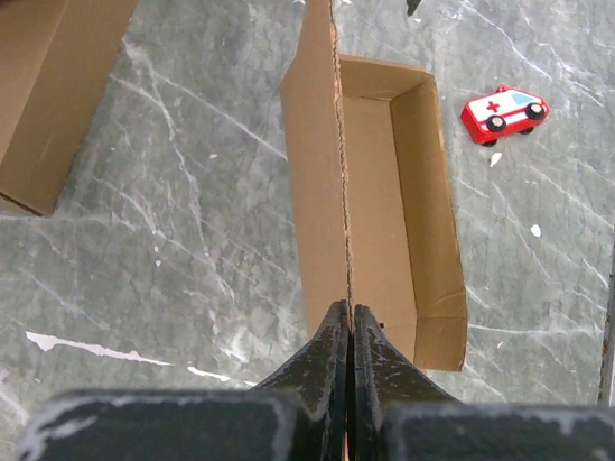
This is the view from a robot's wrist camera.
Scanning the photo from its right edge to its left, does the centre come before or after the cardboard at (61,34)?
Before.
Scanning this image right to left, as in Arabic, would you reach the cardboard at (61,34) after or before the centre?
After.
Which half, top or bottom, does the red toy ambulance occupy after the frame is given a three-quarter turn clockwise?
Top.
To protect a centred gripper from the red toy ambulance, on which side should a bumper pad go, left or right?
Right.
